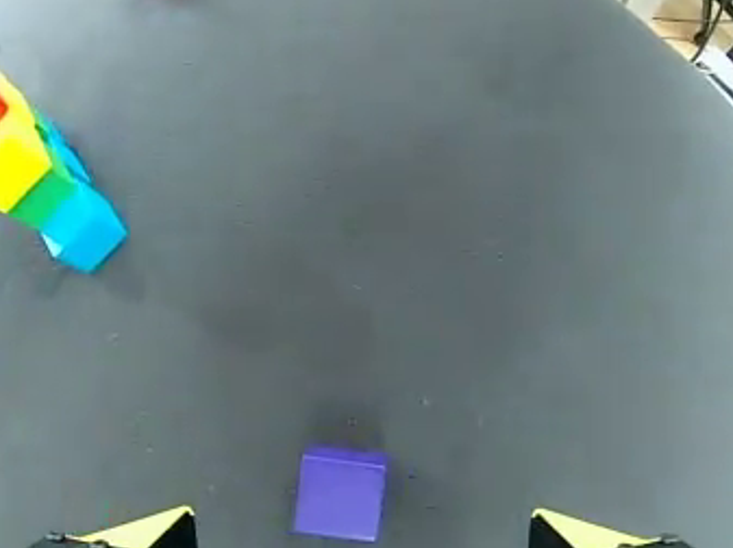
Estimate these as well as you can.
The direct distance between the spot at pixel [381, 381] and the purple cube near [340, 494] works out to 53 millimeters.
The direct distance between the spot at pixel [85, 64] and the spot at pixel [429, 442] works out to 315 millimeters.
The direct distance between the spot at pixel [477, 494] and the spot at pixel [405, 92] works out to 195 millimeters.
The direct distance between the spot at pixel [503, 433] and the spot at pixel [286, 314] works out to 107 millimeters.
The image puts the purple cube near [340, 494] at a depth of 148 millimeters.
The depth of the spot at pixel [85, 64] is 247 millimeters.
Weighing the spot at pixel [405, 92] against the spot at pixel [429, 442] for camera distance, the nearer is the spot at pixel [429, 442].
